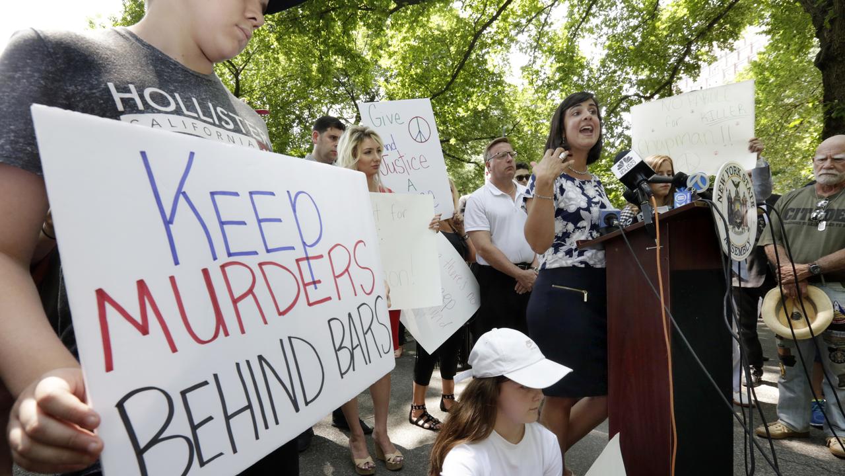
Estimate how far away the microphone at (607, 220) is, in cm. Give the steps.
Edges: (606, 209), (606, 233)
Physical size parallel to the image plane: about 11.7 cm
Apparent size = 233 - 209 = 24 px
Focal length: about 460 px
Depth = focal length * physical size / apparent size = 460 * 11.7 / 24 = 224.2 cm
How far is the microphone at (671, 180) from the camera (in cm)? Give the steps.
Edges: (648, 180), (687, 180)
Physical size parallel to the image plane: about 16.0 cm
Apparent size = 687 - 648 = 39 px
Depth = focal length * physical size / apparent size = 460 * 16.0 / 39 = 188.7 cm
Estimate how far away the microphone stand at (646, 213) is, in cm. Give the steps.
Edges: (645, 183), (653, 236)
Physical size parallel to the image plane: about 21.5 cm
Apparent size = sqrt((653 - 645)^2 + (236 - 183)^2) = 54 px
Depth = focal length * physical size / apparent size = 460 * 21.5 / 54 = 183.1 cm
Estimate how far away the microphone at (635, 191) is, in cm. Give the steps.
Edges: (617, 155), (655, 234)
Physical size parallel to the image plane: about 36.3 cm
Apparent size = sqrt((655 - 617)^2 + (234 - 155)^2) = 88 px
Depth = focal length * physical size / apparent size = 460 * 36.3 / 88 = 189.8 cm
